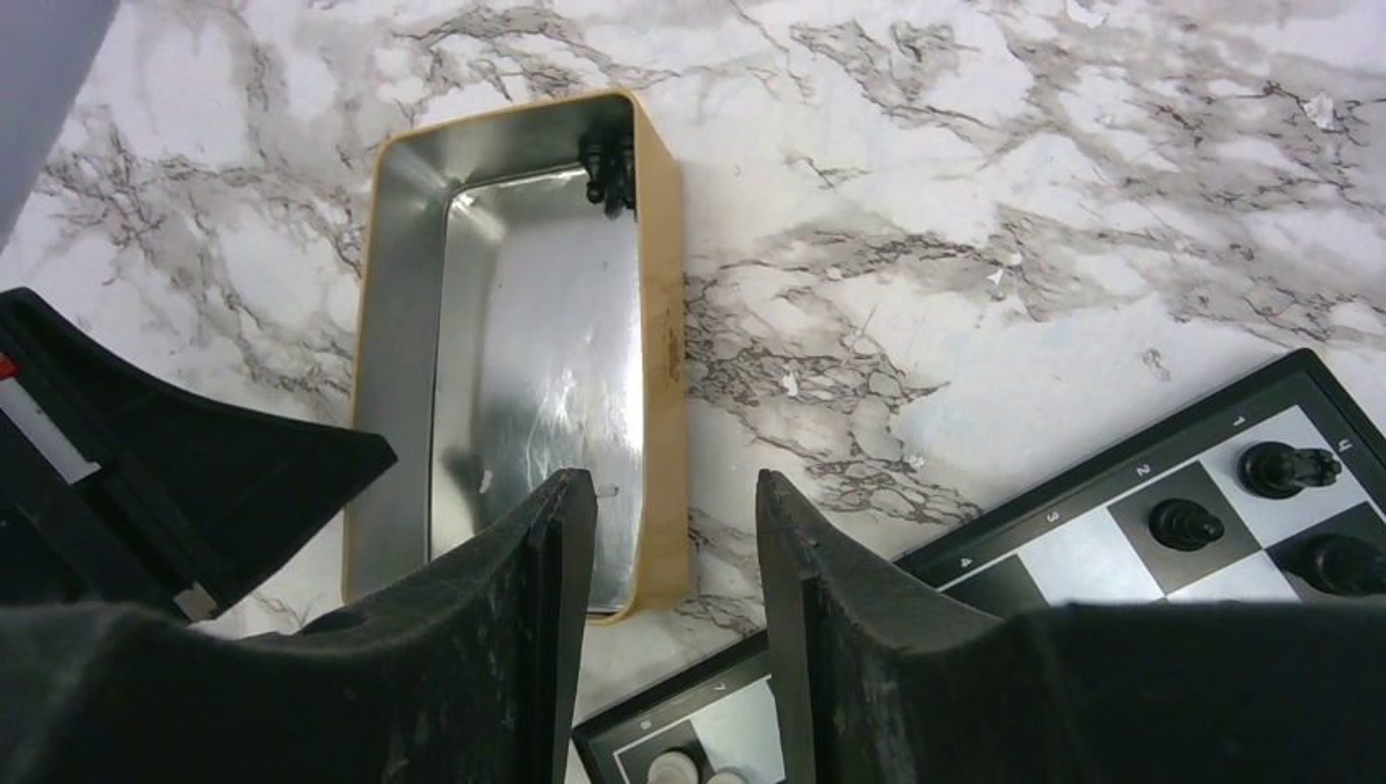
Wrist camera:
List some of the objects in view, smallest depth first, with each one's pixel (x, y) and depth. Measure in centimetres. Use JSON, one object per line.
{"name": "black chess piece", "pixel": [1334, 564], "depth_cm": 20.7}
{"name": "black chess piece", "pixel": [1270, 469], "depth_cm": 21.0}
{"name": "chessboard", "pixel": [1270, 485], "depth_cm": 21.1}
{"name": "black chess piece", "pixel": [1184, 525], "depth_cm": 21.2}
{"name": "black chess piece", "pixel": [590, 152], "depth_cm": 30.1}
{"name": "black chess piece", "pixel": [615, 188], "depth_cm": 30.3}
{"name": "metal tray", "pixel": [514, 332], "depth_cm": 31.4}

